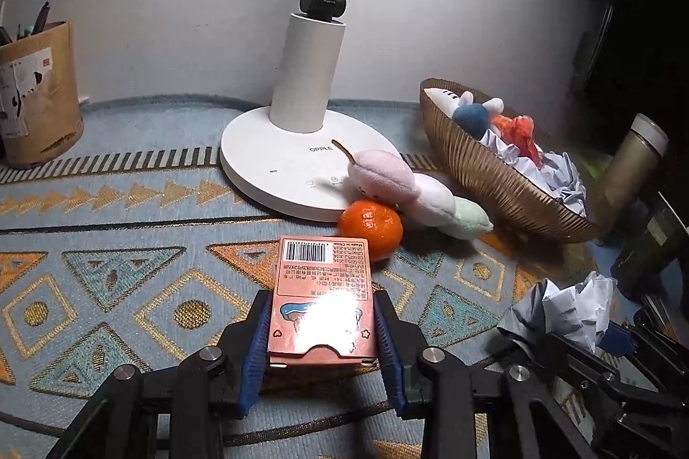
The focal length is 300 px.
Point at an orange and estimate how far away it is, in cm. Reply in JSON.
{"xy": [372, 220], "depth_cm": 16.7}
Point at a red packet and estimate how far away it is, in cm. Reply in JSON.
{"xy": [322, 322], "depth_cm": 10.5}
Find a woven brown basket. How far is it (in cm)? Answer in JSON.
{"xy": [509, 197], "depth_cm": 19.2}
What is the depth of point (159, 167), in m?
0.208
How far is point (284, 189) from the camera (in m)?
0.193
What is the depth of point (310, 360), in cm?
9.9
